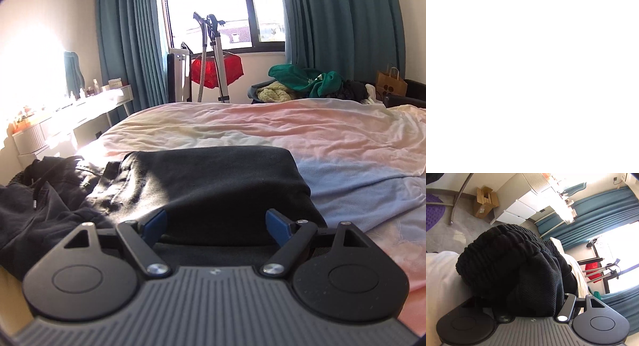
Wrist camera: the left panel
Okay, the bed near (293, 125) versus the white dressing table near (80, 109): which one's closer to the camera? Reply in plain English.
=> Should be the bed.
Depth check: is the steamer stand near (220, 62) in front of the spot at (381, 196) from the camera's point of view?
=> no
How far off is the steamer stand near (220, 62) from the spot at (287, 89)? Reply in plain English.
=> That's roughly 1.9 ft.
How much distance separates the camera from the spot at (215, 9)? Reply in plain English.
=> That's 5.1 ft.
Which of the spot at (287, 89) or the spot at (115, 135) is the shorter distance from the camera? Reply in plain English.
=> The spot at (115, 135) is the nearer one.
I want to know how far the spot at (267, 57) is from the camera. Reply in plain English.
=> It's about 5.1 ft away.
